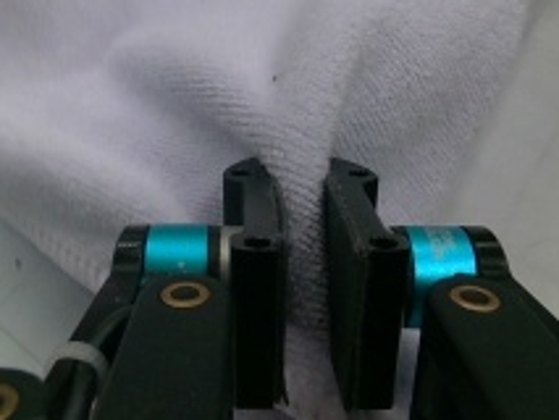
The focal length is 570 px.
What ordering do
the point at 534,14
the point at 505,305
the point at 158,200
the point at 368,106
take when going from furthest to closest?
the point at 534,14
the point at 368,106
the point at 158,200
the point at 505,305

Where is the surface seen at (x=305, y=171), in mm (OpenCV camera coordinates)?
(5, -7, 111)

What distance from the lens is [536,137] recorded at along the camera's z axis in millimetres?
184

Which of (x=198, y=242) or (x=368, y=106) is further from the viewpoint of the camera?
(x=368, y=106)

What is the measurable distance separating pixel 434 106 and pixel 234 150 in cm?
5.3

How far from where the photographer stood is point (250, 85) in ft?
0.402

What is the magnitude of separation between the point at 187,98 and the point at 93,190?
3.0 centimetres

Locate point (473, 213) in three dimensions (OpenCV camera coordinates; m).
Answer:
(0.055, 0.001, 0.169)

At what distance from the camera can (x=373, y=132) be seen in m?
0.133

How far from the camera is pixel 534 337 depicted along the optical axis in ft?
0.217

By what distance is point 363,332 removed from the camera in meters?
0.082

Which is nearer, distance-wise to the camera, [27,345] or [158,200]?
[158,200]

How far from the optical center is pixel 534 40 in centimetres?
20.5

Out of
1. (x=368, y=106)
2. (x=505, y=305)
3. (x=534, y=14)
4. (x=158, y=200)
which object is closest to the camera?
(x=505, y=305)

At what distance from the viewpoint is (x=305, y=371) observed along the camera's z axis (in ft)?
0.323

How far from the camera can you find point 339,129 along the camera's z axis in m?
0.129

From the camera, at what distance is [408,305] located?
0.082 m

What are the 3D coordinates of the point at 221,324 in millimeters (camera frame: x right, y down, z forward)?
(-7, 13, 67)

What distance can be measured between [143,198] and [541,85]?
148 mm

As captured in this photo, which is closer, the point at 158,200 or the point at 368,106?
the point at 158,200

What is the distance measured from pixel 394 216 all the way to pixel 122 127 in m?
0.066

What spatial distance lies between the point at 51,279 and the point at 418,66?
10.7 cm

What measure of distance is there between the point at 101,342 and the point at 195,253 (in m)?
0.020
